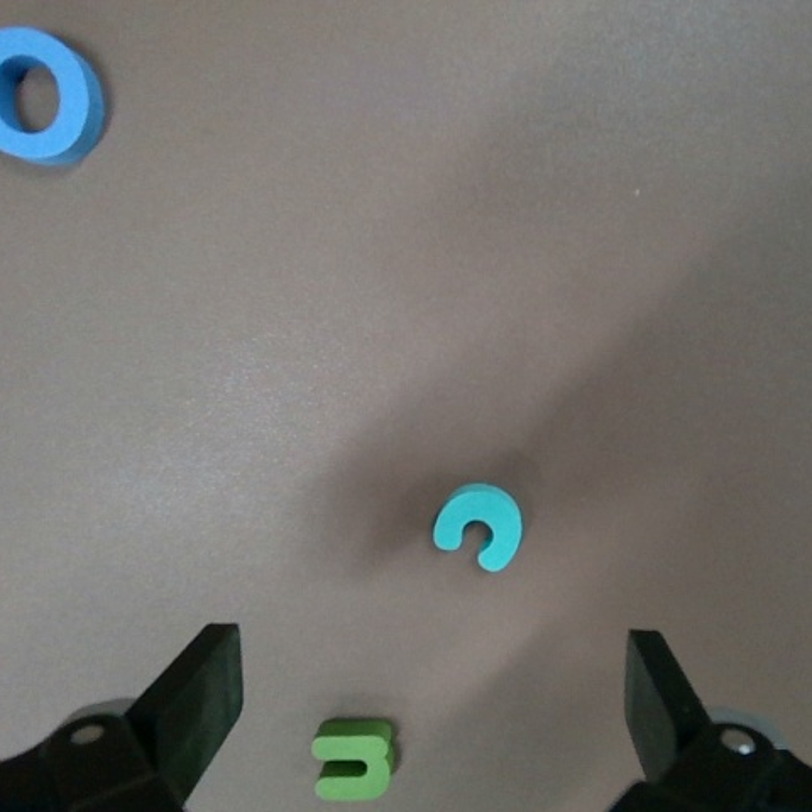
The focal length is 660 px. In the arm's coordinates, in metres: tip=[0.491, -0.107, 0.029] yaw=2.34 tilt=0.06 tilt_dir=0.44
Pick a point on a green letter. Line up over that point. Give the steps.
Green letter: pixel (354, 760)
Where the gripper would land: (444, 600)
Offset right in the picture: about -0.031 m
Offset up in the picture: about -0.056 m
Picture right, in the arm's axes = (cos(yaw), sin(yaw)) = (cos(2.34), sin(2.34)) = (-0.696, 0.718)
Picture up, in the arm's axes = (-sin(yaw), cos(yaw)) = (-0.718, -0.696)
Move = offset right * picture right + offset up * picture up = -0.031 * (-0.696, 0.718) + (-0.056) * (-0.718, -0.696) = (0.062, 0.017) m
Goal = tip + move = (0.491, -0.107) + (0.062, 0.017) = (0.553, -0.090) m
Distance to move = sqrt(0.062^2 + 0.017^2) = 0.064 m
Lined up before the move (within 0.02 m)? 0.064 >= 0.02, so no
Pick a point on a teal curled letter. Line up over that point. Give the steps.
Teal curled letter: pixel (481, 499)
Where the gripper would land: (444, 600)
Offset right in the picture: about 0.012 m
Offset up in the picture: about 0.034 m
Picture right, in the arm's axes = (cos(yaw), sin(yaw)) = (cos(2.34), sin(2.34)) = (-0.696, 0.718)
Picture up, in the arm's axes = (-sin(yaw), cos(yaw)) = (-0.718, -0.696)
Move = offset right * picture right + offset up * picture up = 0.012 * (-0.696, 0.718) + 0.034 * (-0.718, -0.696) = (-0.033, -0.015) m
Goal = tip + move = (0.491, -0.107) + (-0.033, -0.015) = (0.458, -0.122) m
Distance to move = sqrt((-0.033)^2 + (-0.015)^2) = 0.036 m
Lined up before the move (within 0.02 m)? 0.036 >= 0.02, so no
